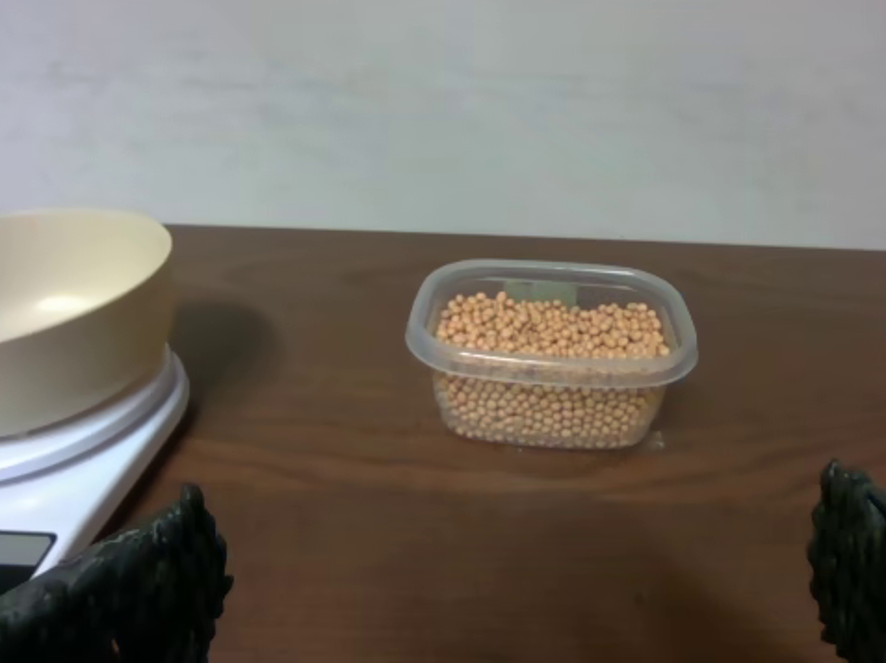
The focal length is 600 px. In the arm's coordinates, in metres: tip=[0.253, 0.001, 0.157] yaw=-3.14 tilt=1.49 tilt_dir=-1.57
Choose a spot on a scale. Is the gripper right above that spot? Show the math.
Scale: at (17, 496)
Where the gripper would land: below the picture
Offset right in the picture ≈ -0.226 m
Offset up in the picture ≈ 0.139 m
Picture right, in the arm's axes = (cos(yaw), sin(yaw)) = (cos(-3.14), sin(-3.14)) = (-1.000, -0.002)
Picture up, in the arm's axes = (-sin(yaw), cos(yaw)) = (0.002, -1.000)
Move = offset right × picture right + offset up × picture up = -0.226 × (-1.000, -0.002) + 0.139 × (0.002, -1.000) = (0.226, -0.139) m
New position = tip + move = (0.253, 0.001) + (0.226, -0.139) = (0.479, -0.138) m
Length of the move = √(0.226² + (-0.139)²) = 0.265 m
Lined up (within 0.02 m)? 0.265 ≥ 0.02, so no
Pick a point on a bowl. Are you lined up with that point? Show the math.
Bowl: at (43, 283)
Where the gripper would land: below the picture
Offset right in the picture ≈ -0.286 m
Offset up in the picture ≈ 0.269 m
Picture right, in the arm's axes = (cos(yaw), sin(yaw)) = (cos(-3.14), sin(-3.14)) = (-1.000, -0.002)
Picture up, in the arm's axes = (-sin(yaw), cos(yaw)) = (0.002, -1.000)
Move = offset right × picture right + offset up × picture up = -0.286 × (-1.000, -0.002) + 0.269 × (0.002, -1.000) = (0.287, -0.268) m
New position = tip + move = (0.253, 0.001) + (0.287, -0.268) = (0.540, -0.267) m
Length of the move = √(0.287² + (-0.268)²) = 0.393 m
Lined up (within 0.02 m)? 0.393 ≥ 0.02, so no
